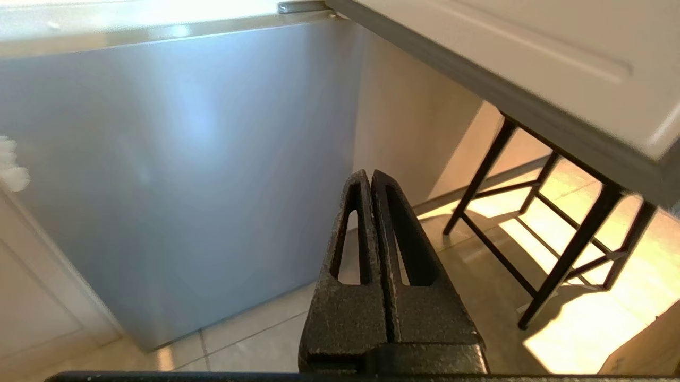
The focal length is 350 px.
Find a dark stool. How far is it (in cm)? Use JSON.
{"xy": [563, 266], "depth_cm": 87.9}
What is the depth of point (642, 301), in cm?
115.7
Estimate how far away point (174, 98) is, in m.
0.556
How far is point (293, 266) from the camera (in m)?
1.003
